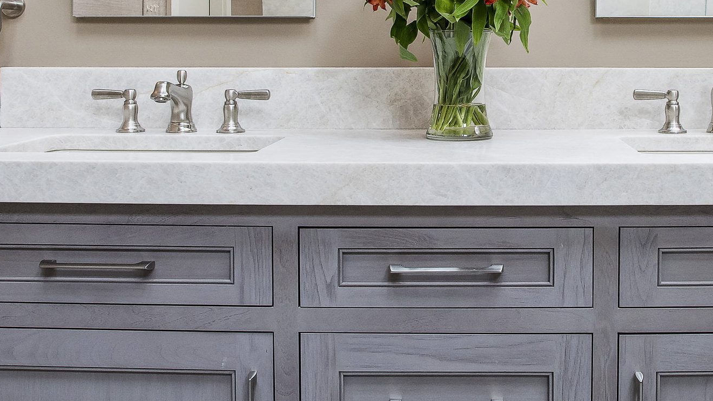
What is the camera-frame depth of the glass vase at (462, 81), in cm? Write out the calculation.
Edges: (458, 21), (458, 141)
Actual size across the view: about 22.5 cm
Size in pixels = 141 - 21 = 120 px
Focal length: about 860 px
Depth = focal length * actual size / size in pixels = 860 * 22.5 / 120 = 161.2 cm
